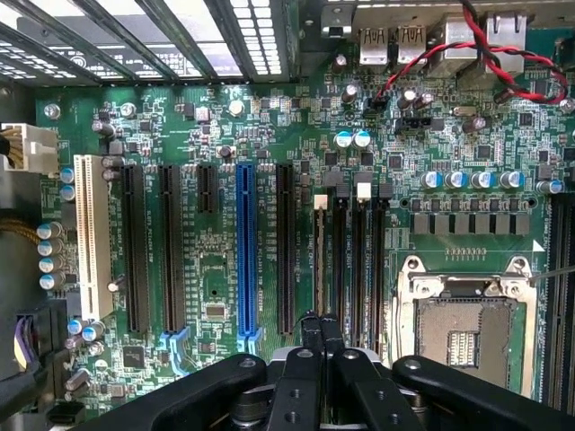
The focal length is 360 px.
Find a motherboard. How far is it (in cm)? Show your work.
Location: (222, 211)
Endpoints: (46, 237), (550, 217)
Apparent size = √((550 - 46)² + (237 - 217)²) = 504 px
Actual size ≈ 26.7 cm
Distance = focal length · actual size / apparent size = 360 · 26.7 / 504 = 19.1 cm
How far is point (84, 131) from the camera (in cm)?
18.9
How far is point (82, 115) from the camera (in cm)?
18.8
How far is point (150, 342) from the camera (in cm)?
19.8
